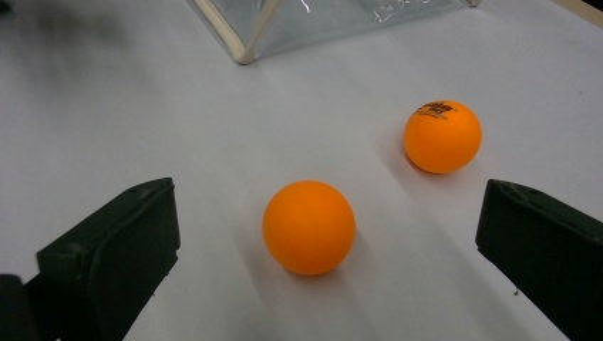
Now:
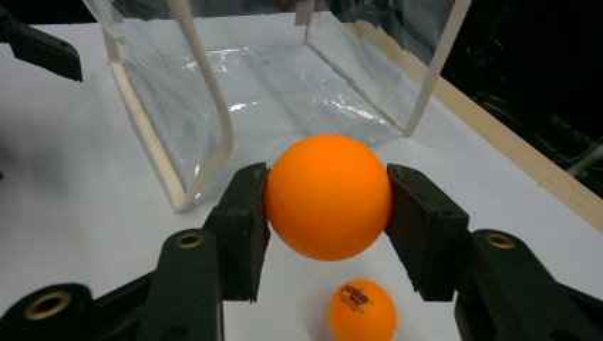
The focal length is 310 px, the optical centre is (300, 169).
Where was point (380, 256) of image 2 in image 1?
hidden
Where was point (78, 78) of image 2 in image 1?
out of view
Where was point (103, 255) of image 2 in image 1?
[172, 95]
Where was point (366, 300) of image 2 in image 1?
[449, 108]
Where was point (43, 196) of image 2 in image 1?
[111, 51]
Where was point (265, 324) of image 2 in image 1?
[336, 153]
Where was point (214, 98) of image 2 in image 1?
out of view
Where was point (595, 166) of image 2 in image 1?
out of view
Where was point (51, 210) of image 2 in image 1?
[120, 62]
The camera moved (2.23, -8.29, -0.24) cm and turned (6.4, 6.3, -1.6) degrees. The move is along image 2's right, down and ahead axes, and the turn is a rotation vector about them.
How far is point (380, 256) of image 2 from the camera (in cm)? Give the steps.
Same point in image 1: hidden, so can't triangulate
Estimated depth ≈ 23.1 cm
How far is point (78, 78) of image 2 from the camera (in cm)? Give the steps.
Same point in image 1: out of view, so can't triangulate
Estimated depth ≈ 20.1 cm
